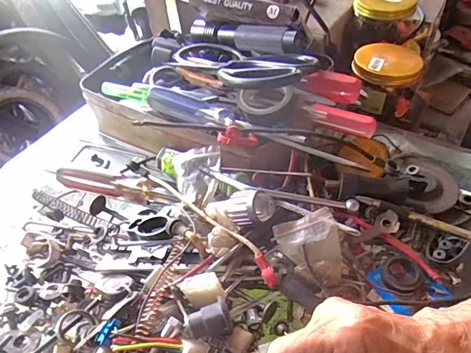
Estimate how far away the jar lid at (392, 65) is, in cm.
49.2
